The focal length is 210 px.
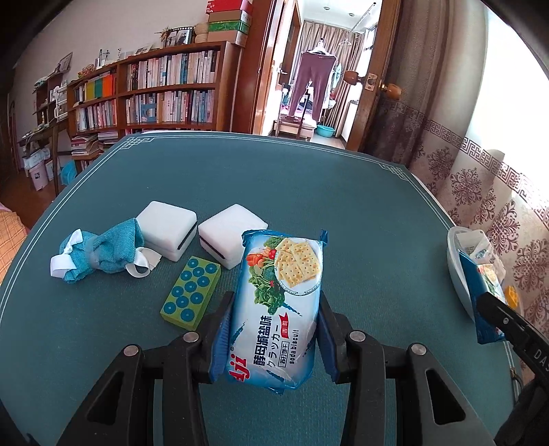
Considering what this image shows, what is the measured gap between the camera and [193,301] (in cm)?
14.6

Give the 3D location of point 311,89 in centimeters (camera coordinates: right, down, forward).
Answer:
(42.6, -183.7, 204.5)

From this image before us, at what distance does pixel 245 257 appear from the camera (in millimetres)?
110

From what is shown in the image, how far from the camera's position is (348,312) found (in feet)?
0.58

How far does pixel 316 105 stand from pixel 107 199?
257.8 centimetres

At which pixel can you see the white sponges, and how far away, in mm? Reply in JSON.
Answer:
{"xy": [233, 240], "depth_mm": 180}

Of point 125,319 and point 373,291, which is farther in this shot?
point 373,291

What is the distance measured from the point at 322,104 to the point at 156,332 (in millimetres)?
2674

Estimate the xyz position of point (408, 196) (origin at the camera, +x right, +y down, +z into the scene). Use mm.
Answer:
(276, -93, 374)

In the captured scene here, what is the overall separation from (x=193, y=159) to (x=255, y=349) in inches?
13.43

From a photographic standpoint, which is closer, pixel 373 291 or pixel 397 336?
pixel 397 336

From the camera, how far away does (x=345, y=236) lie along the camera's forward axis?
9.81 inches

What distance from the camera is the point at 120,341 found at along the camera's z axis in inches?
4.72

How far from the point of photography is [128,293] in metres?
0.15

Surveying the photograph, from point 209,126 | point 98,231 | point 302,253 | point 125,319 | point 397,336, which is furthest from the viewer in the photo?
point 209,126

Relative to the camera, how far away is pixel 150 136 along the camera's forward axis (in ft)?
1.32

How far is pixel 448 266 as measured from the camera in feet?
0.75

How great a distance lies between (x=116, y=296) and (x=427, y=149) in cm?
93.8
